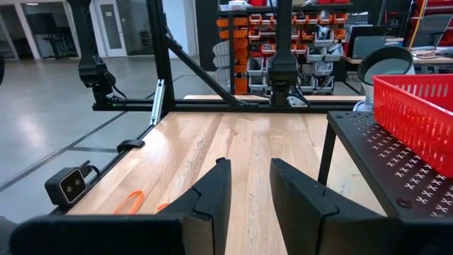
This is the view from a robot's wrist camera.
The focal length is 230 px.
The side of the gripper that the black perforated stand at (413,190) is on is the right.
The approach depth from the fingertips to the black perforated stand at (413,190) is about 56 millimeters.
